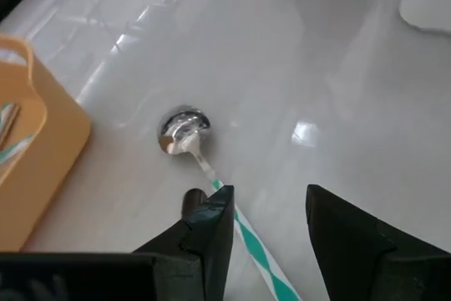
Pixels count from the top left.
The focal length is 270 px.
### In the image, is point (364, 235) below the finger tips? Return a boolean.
true

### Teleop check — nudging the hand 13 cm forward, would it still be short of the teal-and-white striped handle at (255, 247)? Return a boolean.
false

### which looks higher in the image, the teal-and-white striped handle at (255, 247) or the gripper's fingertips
the gripper's fingertips

